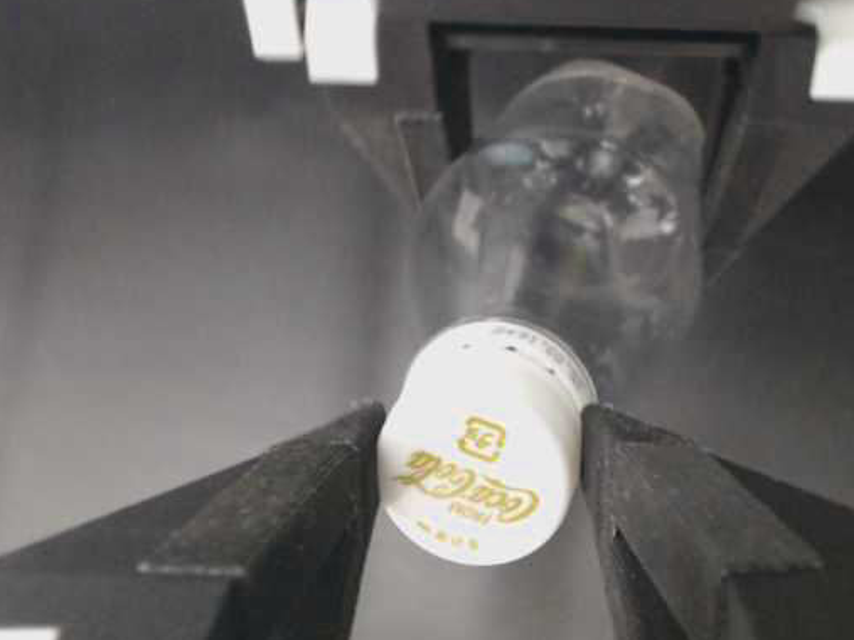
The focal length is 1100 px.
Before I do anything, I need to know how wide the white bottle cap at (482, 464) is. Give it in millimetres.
27 millimetres

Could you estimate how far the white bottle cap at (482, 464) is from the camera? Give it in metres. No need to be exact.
0.15 metres

